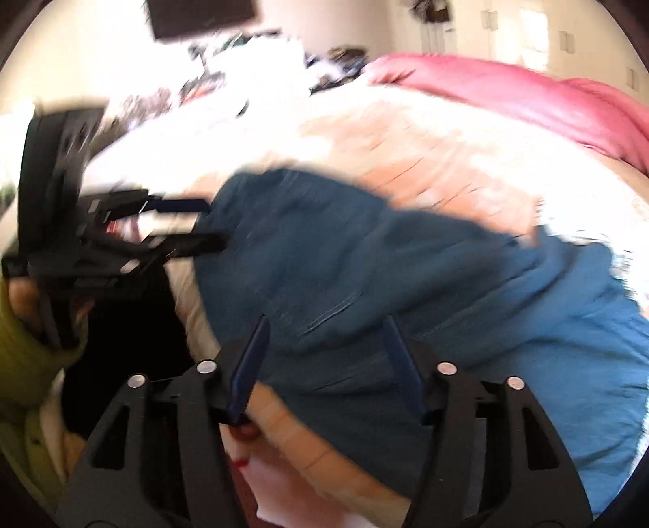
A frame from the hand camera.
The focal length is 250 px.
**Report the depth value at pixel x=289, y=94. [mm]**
About 1428 mm.

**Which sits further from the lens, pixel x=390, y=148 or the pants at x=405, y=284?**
Farther: pixel x=390, y=148

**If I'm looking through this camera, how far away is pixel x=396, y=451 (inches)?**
Somewhere near 4.0 in.

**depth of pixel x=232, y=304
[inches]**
Looks like 7.2 in.

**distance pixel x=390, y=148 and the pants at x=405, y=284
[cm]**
Approximately 28.3 cm.

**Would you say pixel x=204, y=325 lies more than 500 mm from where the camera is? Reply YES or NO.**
NO

